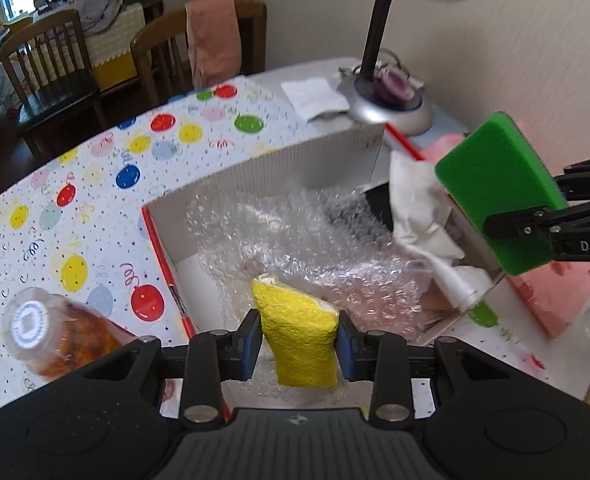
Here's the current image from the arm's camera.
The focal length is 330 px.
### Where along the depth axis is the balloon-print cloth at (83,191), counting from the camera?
I'd estimate 41.0 cm.

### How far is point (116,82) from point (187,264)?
The distance is about 173.2 cm.

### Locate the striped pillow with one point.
The camera can't see the striped pillow from here.

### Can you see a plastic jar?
Yes.

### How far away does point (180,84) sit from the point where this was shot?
That's 92.8 cm.

